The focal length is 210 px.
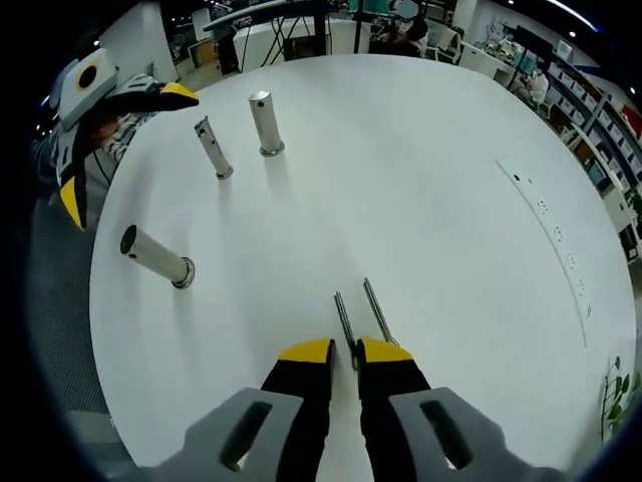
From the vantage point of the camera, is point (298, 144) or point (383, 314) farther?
point (298, 144)

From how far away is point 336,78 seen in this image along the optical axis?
28.4cm

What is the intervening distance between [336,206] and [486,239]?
13.6 centimetres

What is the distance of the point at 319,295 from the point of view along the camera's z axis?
0.444 ft

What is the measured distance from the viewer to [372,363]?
84 millimetres

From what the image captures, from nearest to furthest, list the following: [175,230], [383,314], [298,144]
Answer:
1. [383,314]
2. [175,230]
3. [298,144]

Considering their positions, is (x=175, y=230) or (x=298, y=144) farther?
(x=298, y=144)

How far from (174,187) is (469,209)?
0.304 meters

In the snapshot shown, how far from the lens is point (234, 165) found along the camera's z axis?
0.614 feet

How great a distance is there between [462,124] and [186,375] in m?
0.430

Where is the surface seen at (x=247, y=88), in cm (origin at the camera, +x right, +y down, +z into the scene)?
(-15.4, -27.7, 27.7)

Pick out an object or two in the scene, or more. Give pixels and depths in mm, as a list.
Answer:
- cotter pins (341, 316): 130 mm

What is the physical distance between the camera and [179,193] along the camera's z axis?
17.5 cm

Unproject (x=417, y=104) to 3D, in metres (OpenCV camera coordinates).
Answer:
(0.125, -0.210, 0.249)

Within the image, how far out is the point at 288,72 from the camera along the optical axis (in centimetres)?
30.4

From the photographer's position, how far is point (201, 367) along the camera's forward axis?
11.0 cm

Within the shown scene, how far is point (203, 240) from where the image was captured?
0.152 metres

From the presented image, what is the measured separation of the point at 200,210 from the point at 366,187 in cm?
15.1
